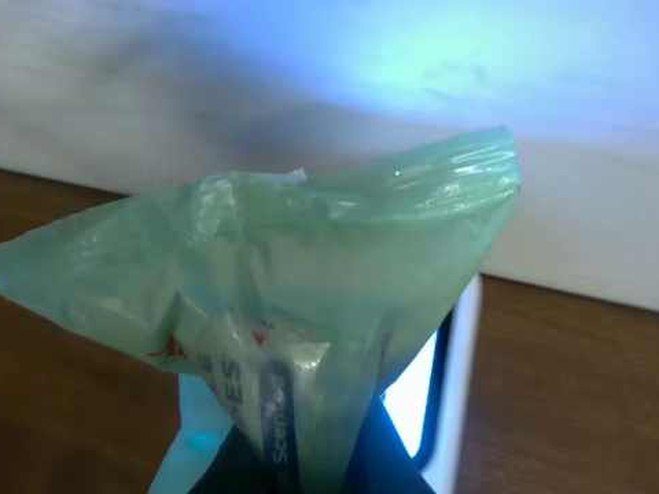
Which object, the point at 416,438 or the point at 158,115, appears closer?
the point at 416,438

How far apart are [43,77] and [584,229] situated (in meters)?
0.26

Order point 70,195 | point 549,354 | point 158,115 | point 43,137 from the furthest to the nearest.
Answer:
1. point 70,195
2. point 43,137
3. point 549,354
4. point 158,115

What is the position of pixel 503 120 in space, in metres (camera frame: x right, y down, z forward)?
(0.059, -0.043, 0.154)

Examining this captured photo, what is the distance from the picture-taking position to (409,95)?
15.6 centimetres

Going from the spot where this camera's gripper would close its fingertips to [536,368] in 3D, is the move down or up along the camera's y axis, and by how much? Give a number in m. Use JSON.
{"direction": "down", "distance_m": 0.027}

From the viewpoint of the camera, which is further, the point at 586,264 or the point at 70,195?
the point at 70,195

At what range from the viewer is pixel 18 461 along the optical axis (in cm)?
22.8

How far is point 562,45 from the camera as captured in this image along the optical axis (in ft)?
0.41

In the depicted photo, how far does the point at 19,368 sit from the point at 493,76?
11.31 inches

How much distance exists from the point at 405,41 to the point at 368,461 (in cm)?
12.1

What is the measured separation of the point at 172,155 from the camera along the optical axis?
0.24 meters

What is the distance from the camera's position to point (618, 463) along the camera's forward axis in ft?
0.68

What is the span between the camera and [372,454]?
6.3cm

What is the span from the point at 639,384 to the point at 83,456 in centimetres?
28.3

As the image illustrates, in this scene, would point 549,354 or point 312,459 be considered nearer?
point 312,459

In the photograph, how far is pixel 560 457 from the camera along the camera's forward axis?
210 mm

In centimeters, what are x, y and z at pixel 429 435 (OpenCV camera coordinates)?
(3.4, 6.5, 15.4)

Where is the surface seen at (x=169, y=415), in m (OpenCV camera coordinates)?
(-0.085, 0.090, 0.233)

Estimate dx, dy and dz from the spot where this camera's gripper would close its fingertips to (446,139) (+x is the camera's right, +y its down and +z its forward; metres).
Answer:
(0.047, -0.074, 0.071)

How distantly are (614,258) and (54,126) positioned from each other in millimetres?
301

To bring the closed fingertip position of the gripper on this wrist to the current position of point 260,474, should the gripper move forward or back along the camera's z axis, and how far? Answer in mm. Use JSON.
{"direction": "back", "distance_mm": 36}

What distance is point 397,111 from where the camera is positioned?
165 millimetres

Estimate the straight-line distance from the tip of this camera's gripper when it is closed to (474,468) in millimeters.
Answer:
153

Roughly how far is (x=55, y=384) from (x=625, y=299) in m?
0.31

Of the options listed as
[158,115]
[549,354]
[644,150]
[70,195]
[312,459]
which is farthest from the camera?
[70,195]

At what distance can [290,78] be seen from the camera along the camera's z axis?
165 mm
